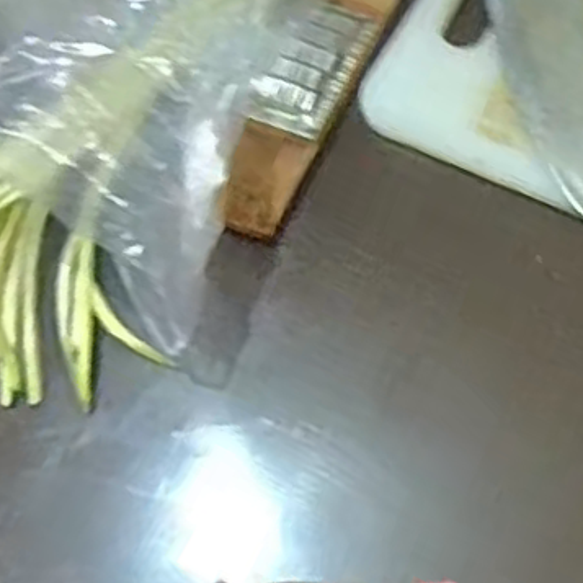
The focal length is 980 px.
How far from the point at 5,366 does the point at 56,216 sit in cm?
9.0

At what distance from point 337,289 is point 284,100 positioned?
0.125 m

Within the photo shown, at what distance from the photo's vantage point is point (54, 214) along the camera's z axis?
0.593 m

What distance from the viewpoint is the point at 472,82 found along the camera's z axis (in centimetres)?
59.4

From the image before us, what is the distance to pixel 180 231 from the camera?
1.763 feet

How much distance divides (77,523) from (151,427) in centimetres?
6.0

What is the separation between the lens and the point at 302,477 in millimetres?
530

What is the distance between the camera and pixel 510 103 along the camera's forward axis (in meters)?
0.583

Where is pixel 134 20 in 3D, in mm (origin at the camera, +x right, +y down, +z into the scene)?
(-86, -152, 555)

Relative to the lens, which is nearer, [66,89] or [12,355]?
[66,89]

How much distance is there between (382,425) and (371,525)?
53mm

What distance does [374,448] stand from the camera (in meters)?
0.536

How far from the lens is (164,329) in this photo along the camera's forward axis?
54.0cm

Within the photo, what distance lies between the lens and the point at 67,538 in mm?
537

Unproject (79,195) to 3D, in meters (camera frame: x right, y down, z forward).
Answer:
(-0.121, -0.057, 0.586)

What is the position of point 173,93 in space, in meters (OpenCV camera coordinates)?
(-0.062, -0.107, 0.534)

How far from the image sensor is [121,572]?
1.708 feet

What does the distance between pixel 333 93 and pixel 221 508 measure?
25.8 centimetres

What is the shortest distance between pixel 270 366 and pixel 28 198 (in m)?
0.179
